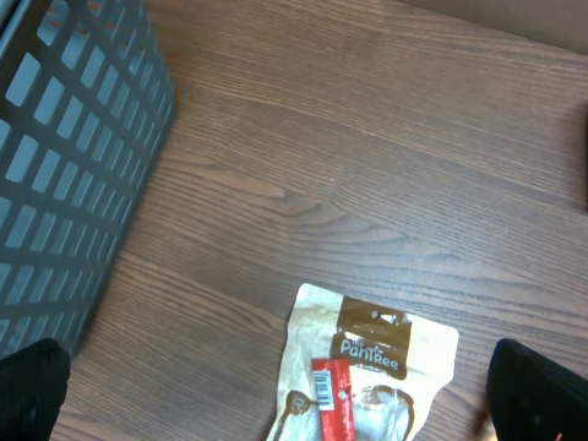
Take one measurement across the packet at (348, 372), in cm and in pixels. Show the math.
Real span ~ 14.5 cm
Edges: (282, 361), (438, 389)
Span in pixels = sqrt((438 - 282)**2 + (389 - 361)**2) = 158 px
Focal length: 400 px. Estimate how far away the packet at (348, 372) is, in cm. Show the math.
Distance from the camera = focal length * real span / span in pixels = 400 * 14.5 / 158 = 36.7 cm
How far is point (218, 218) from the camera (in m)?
0.420
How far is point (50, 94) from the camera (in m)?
0.223
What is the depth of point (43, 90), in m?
0.213
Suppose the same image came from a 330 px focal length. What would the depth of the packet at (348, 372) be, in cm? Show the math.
Distance from the camera = focal length * real span / span in pixels = 330 * 14.5 / 158 = 30.3 cm
